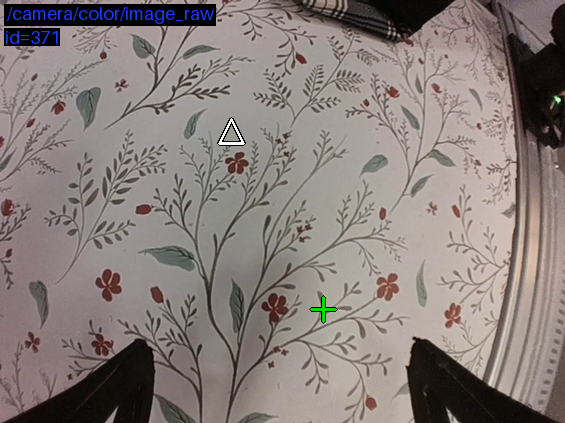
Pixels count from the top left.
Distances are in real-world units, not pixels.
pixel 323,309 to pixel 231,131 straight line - 5 inches
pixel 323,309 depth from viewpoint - 7 inches
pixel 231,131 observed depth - 7 inches
